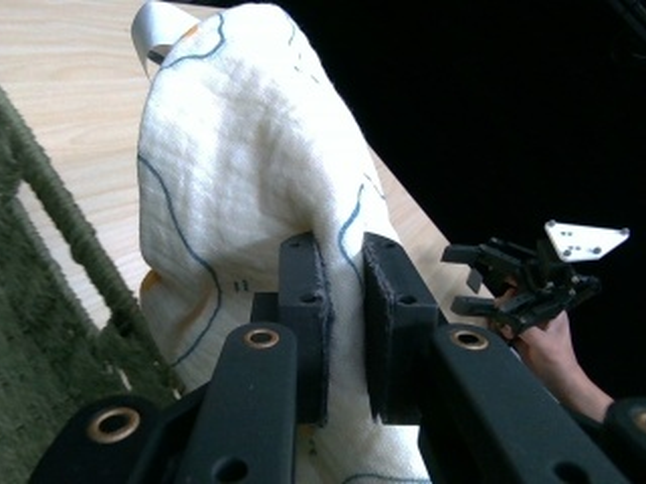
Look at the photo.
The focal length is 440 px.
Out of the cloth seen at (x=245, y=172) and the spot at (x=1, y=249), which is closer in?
cloth seen at (x=245, y=172)

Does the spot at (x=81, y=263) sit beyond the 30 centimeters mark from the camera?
nope

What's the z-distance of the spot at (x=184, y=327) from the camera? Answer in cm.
13

